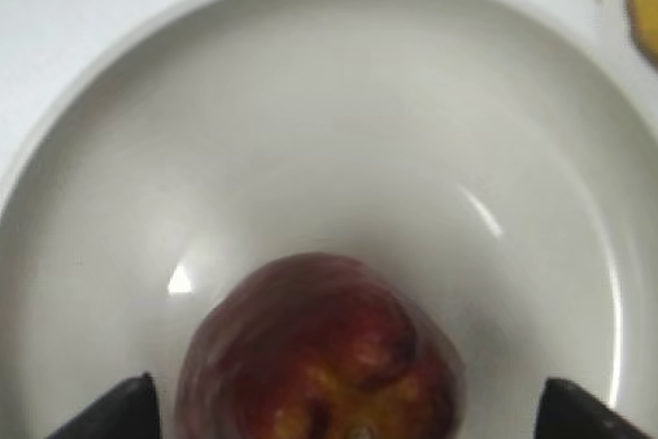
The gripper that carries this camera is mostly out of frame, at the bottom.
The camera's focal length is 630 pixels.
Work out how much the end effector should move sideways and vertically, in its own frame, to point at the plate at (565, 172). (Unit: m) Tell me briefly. Go 0.075 m to the right and 0.024 m up.
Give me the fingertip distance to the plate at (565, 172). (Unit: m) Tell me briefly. Something like 0.137 m.
